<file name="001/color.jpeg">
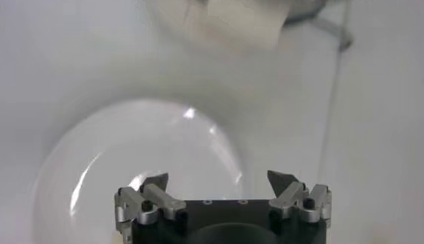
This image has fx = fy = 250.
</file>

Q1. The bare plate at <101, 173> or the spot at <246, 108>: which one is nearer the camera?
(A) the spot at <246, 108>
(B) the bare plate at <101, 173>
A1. B

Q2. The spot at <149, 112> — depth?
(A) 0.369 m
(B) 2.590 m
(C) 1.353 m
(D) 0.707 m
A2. A

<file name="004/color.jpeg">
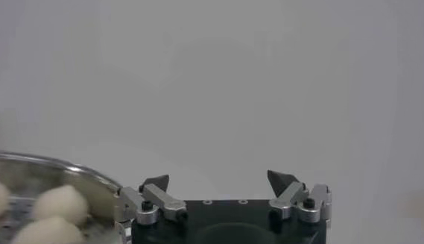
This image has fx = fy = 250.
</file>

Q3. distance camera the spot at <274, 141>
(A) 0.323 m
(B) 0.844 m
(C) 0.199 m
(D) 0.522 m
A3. D

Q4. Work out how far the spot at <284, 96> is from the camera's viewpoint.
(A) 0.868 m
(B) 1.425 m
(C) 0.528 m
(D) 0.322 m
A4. C

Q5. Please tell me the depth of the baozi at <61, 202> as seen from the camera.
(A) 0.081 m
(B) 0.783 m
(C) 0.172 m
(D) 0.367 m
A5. D

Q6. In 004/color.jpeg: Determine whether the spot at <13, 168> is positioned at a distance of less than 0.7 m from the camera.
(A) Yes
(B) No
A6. A

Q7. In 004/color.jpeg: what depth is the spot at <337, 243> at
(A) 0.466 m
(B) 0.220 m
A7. A

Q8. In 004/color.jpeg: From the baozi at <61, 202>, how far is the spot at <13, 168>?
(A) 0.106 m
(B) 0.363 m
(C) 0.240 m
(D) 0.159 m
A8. A

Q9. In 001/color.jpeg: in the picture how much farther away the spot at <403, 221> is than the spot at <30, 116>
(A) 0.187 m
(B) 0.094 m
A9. A

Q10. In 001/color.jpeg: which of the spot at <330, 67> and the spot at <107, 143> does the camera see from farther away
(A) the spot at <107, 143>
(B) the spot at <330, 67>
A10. B

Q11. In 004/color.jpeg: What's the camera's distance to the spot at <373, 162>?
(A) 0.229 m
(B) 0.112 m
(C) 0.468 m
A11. C

